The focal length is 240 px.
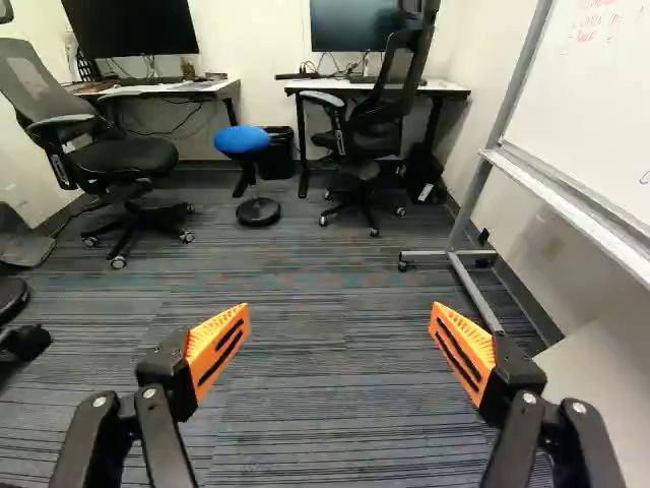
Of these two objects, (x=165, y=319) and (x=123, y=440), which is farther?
(x=165, y=319)

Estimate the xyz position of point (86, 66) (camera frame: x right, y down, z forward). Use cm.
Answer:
(-188.6, -143.4, 175.9)

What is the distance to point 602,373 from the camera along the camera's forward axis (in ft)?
2.26

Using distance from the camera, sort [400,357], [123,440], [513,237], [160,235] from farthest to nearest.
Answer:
1. [160,235]
2. [513,237]
3. [400,357]
4. [123,440]

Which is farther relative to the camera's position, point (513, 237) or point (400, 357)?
point (513, 237)

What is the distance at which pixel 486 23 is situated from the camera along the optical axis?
56.23 inches

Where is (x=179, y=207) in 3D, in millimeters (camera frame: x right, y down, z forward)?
(-1137, -342, 1769)

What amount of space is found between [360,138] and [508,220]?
923 mm

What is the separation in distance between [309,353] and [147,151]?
53.65 inches

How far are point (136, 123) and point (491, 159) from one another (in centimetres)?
279.1

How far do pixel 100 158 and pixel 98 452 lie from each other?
165.7 cm

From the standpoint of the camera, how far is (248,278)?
134.8 centimetres

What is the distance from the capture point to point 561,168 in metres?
0.68

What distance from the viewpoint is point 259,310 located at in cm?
118.5

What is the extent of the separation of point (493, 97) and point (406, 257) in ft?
3.54

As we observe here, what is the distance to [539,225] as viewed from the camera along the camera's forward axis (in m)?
1.09

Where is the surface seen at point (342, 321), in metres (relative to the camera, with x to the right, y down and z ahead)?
(0.042, 0.318, 1.140)

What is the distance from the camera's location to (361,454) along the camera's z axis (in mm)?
767

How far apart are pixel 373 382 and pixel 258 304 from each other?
65.0 cm

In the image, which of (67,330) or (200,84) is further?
(200,84)

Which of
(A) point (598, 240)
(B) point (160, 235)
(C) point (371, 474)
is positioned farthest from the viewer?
(B) point (160, 235)

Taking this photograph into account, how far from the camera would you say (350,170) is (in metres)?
1.60

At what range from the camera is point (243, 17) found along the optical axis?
1.71m
